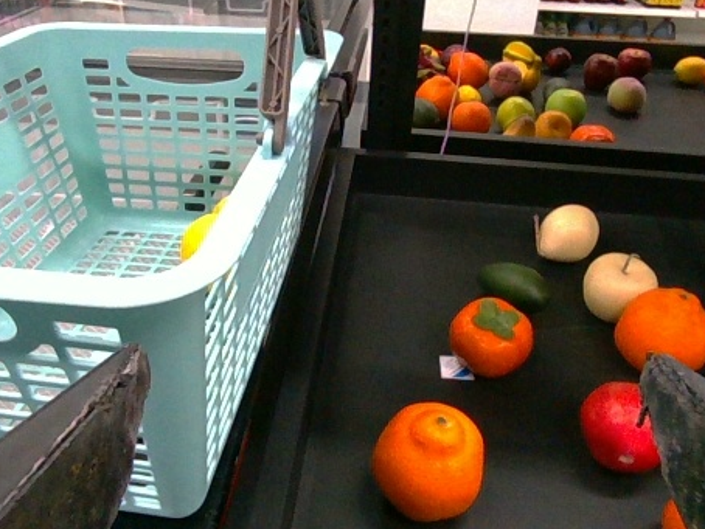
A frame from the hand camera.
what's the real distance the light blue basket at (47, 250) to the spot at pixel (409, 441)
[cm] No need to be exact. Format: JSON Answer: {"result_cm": 34}
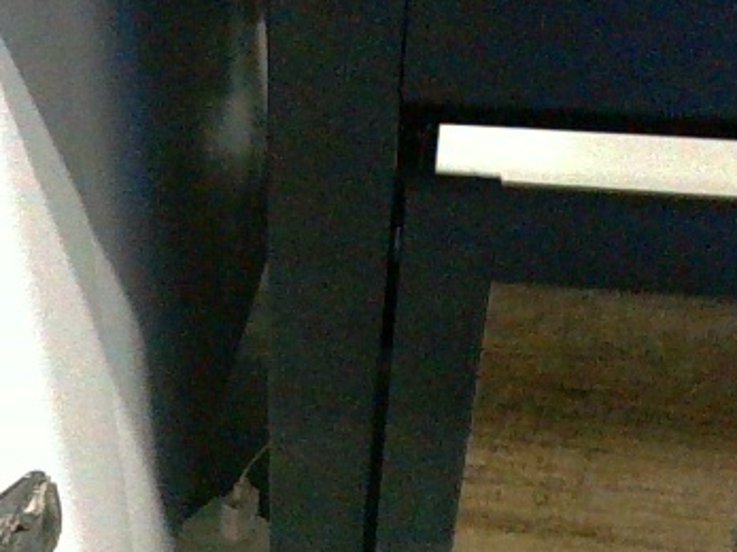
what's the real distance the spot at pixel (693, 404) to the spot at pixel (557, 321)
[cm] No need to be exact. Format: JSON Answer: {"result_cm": 6}
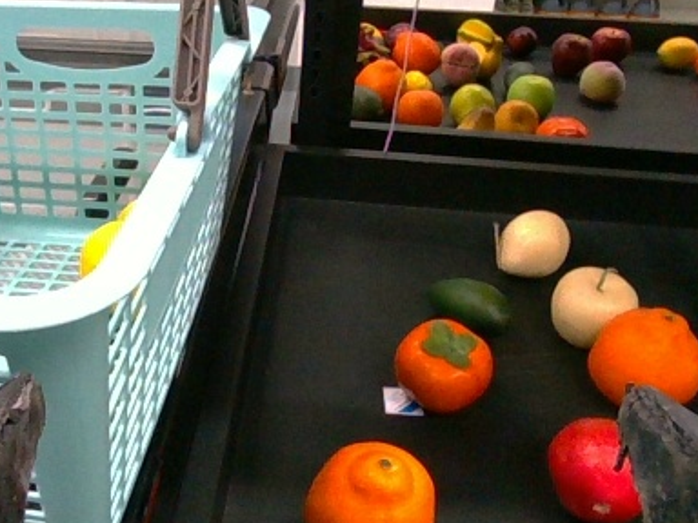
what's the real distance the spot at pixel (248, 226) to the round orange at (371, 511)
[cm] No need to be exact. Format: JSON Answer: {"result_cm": 39}
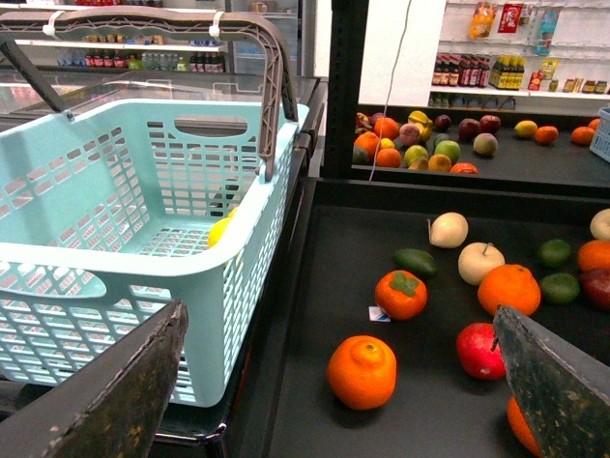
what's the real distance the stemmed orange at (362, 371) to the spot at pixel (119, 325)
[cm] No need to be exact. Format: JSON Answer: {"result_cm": 31}
